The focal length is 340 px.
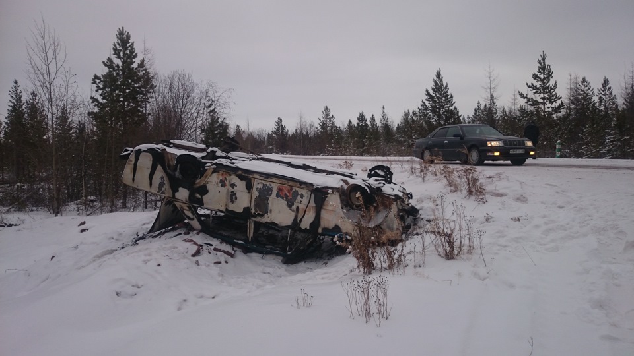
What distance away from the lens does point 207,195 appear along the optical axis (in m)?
5.78

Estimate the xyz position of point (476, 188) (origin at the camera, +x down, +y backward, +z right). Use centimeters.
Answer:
(21, -669, 310)

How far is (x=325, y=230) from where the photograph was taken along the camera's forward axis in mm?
5398

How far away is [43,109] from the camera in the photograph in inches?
602

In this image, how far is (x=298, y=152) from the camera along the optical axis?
4797 cm

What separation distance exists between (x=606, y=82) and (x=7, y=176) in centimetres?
5204

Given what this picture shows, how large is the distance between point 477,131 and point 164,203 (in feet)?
30.0

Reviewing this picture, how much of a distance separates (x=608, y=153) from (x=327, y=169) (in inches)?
919

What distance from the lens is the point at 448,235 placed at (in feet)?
14.9

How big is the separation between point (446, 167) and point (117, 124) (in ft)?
64.3

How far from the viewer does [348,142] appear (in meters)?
42.0

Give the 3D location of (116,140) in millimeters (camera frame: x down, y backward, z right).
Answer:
(-2003, -18156, -10570)

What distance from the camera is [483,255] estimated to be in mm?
4383

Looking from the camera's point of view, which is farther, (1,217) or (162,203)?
(1,217)

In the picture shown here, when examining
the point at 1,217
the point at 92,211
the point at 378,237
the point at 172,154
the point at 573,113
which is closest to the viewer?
the point at 378,237

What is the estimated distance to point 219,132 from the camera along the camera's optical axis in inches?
763

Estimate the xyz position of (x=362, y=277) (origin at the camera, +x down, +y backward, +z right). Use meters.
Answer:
(1.20, -4.12, 0.55)

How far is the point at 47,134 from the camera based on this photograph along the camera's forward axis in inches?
615

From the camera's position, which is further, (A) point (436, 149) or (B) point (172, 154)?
(A) point (436, 149)

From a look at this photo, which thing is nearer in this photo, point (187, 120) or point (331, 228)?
point (331, 228)

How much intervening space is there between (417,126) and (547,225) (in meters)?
29.5

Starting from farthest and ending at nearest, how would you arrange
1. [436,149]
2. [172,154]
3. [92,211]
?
[92,211] > [436,149] > [172,154]

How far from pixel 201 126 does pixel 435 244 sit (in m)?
17.2
